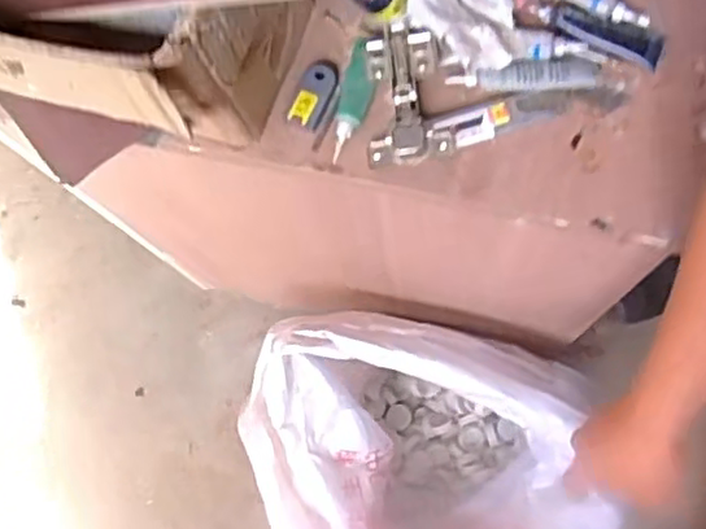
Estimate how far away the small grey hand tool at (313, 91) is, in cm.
54.4
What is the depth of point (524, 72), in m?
0.53
